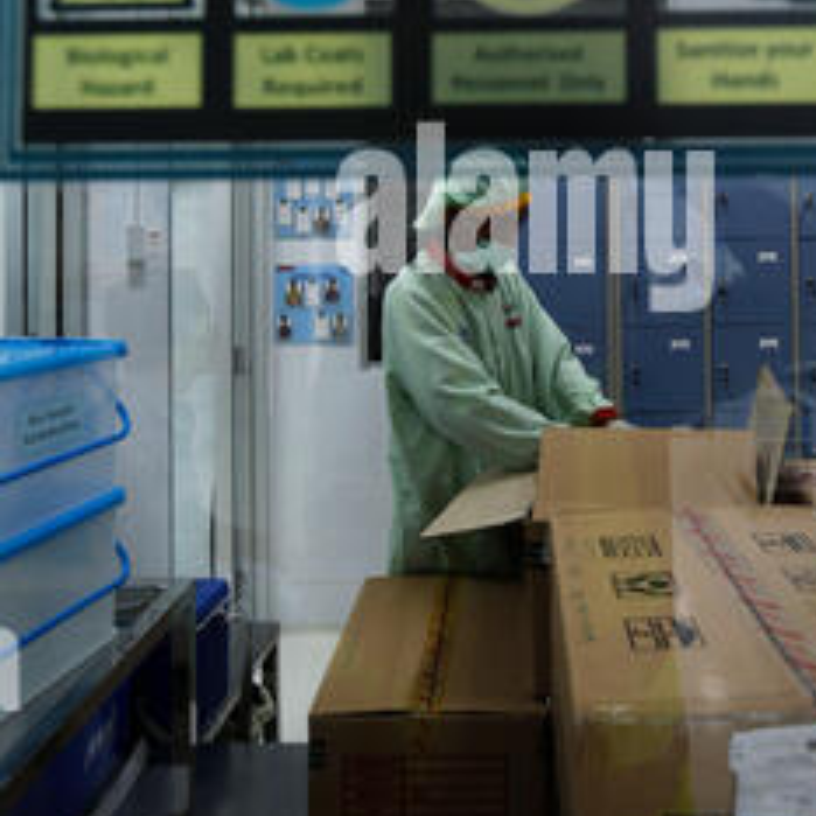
- 3D distance between the cardboard box at [432, 744] and point [215, 78]: 1.1 m
- the cardboard box at [432, 744] observed depth: 1.9 m
- the worker in green lab coat depth estimate: 2.6 m
- direct distance the worker in green lab coat at [471, 372]–point [611, 8]: 1.2 m
